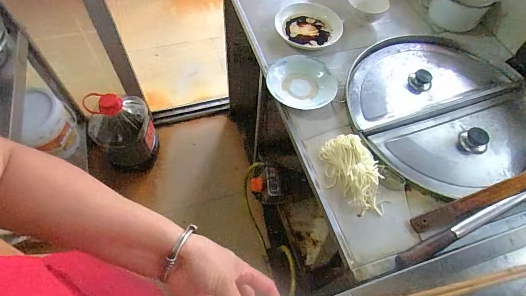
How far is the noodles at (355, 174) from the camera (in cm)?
60.5
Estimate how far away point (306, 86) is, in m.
0.709
